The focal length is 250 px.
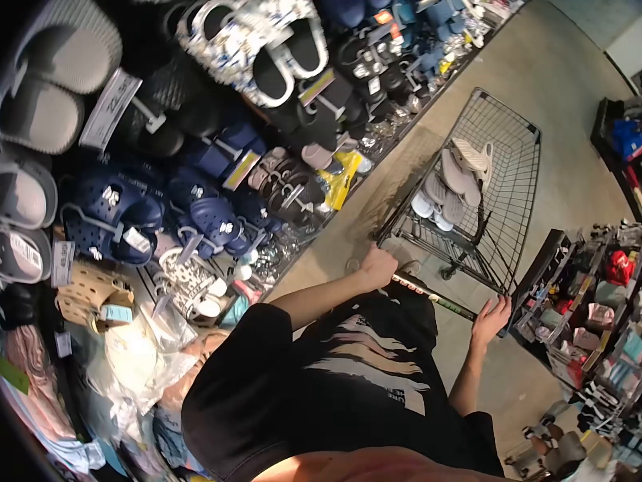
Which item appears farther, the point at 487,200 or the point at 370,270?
the point at 487,200

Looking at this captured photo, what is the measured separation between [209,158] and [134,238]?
1.144ft

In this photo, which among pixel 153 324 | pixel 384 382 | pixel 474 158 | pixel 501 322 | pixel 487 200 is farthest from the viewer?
pixel 487 200

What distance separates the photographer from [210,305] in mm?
815

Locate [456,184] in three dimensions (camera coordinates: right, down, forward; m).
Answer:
(0.558, -0.234, 0.893)

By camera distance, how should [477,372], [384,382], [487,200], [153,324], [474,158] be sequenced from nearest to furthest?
[384,382] < [477,372] < [153,324] < [474,158] < [487,200]

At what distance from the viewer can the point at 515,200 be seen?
0.755m

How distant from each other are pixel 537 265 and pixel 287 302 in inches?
69.31

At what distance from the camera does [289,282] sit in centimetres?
168.5

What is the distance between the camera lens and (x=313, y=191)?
1.055m

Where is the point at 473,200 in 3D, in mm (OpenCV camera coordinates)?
(671, -177, 927)

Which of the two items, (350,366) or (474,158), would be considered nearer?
(350,366)

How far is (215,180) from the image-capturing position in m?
0.745

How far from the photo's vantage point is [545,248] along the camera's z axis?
1.303 meters

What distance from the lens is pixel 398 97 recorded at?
3.120 feet

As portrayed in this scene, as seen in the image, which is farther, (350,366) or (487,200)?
(487,200)

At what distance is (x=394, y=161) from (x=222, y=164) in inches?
44.05

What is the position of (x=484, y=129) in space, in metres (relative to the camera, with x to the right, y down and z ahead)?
(0.784, -0.549, 0.915)

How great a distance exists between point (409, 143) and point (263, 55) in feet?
4.455

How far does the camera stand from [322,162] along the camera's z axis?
99.4cm

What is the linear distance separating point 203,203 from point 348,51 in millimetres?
593

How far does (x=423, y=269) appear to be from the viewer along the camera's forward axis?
4.710 ft

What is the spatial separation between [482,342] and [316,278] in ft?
3.839
